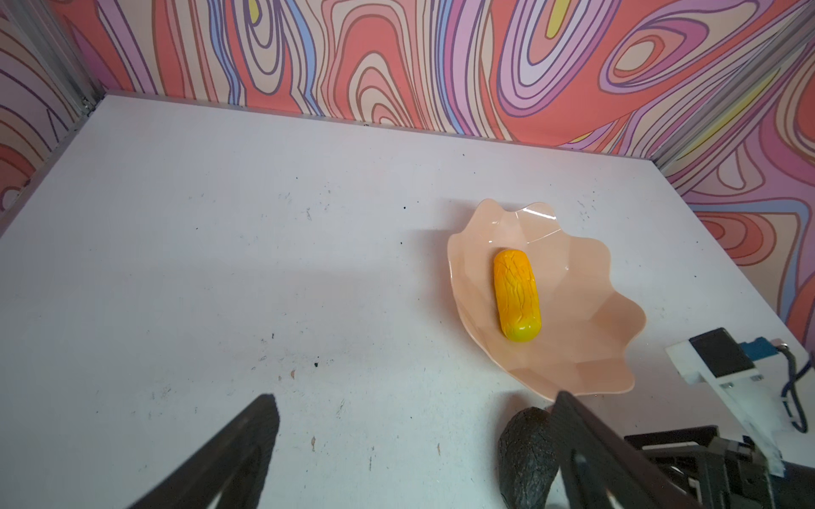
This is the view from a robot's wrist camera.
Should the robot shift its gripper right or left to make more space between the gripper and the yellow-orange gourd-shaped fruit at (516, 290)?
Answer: left
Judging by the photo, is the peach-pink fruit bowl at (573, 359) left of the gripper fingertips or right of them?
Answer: right
